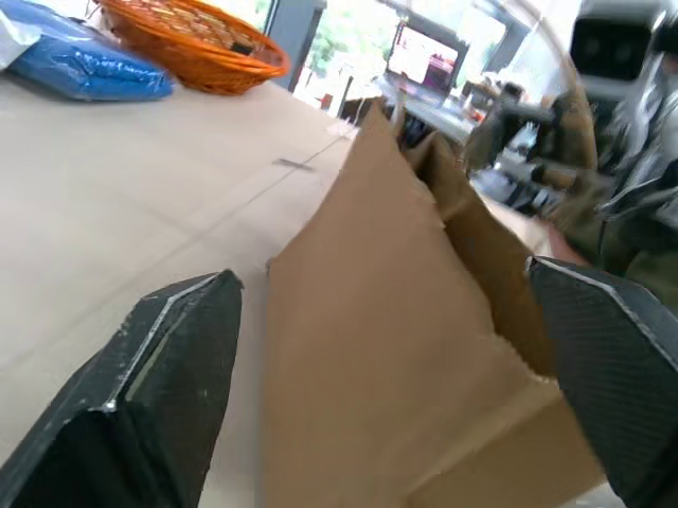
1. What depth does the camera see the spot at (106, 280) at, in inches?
10.6 inches or so.
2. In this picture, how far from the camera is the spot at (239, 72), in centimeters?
I'd estimate 55.7 centimeters.
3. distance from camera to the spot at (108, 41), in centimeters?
It's roughly 47.7 centimeters from the lens.
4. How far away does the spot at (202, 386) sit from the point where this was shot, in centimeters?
About 7.3 centimeters.
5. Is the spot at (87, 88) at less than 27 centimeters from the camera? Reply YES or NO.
NO
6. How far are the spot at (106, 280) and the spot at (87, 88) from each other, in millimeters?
~262 millimeters
